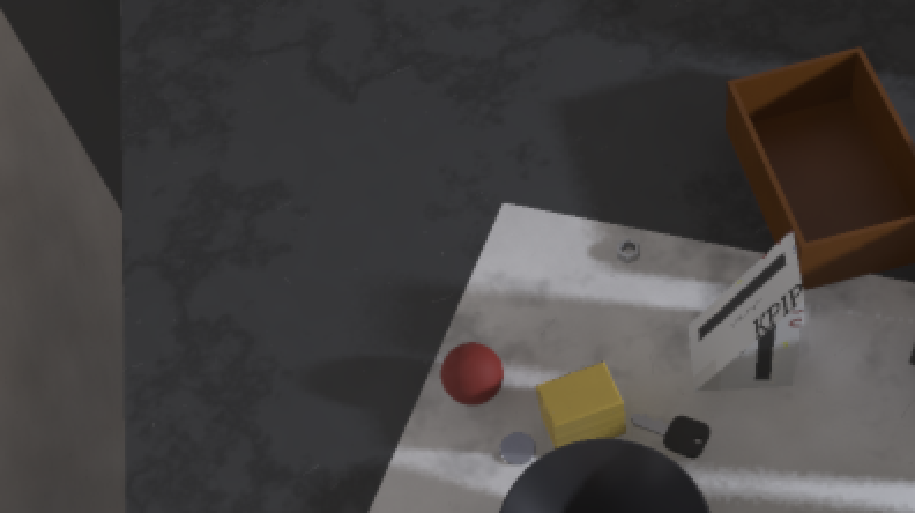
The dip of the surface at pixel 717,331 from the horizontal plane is 58°.
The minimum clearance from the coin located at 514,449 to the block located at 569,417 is 0.009 metres.
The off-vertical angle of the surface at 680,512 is 36°.
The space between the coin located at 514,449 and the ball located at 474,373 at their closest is 0.022 metres.
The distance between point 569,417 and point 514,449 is 0.047 metres.
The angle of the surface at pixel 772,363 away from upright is 0°.
